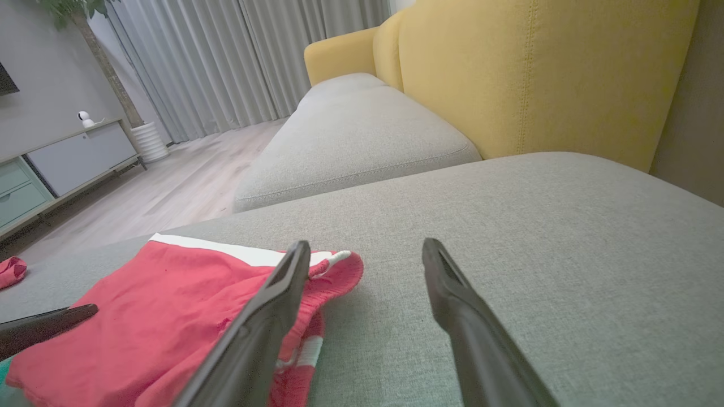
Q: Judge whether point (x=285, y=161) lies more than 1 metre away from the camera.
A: Nope.
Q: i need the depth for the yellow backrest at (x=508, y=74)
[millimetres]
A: Close to 473 millimetres.
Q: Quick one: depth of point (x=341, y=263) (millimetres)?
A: Maybe 201 millimetres.
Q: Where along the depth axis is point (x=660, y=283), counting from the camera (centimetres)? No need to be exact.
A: The depth is 18 centimetres.
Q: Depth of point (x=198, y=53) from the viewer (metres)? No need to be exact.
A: I'd estimate 3.15 metres.
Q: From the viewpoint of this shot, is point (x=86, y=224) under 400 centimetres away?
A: Yep.
